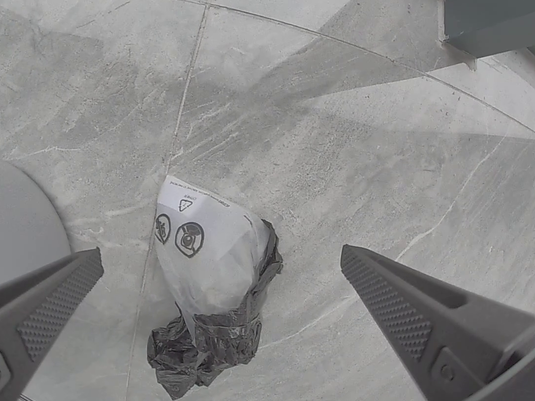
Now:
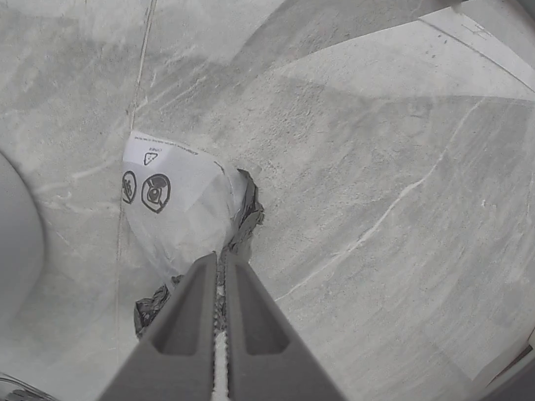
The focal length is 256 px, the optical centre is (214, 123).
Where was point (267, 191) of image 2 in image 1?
[286, 238]
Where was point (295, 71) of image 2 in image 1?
[318, 130]
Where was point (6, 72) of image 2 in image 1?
[49, 111]
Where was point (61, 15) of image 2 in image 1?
[106, 64]
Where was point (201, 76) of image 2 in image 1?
[233, 131]
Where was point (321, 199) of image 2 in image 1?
[335, 247]
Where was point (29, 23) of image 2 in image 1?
[74, 69]
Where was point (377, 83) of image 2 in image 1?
[393, 140]
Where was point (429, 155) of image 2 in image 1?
[439, 206]
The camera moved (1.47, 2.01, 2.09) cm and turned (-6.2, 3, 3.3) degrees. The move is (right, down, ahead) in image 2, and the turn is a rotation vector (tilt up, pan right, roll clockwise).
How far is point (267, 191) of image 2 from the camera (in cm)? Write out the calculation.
Same point in image 1: (286, 238)
Lens distortion: too large to triangulate
Depth ~ 21.9 cm
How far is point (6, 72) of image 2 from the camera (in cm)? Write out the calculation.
Same point in image 1: (49, 111)
Lens distortion: too large to triangulate
Depth ~ 18.4 cm
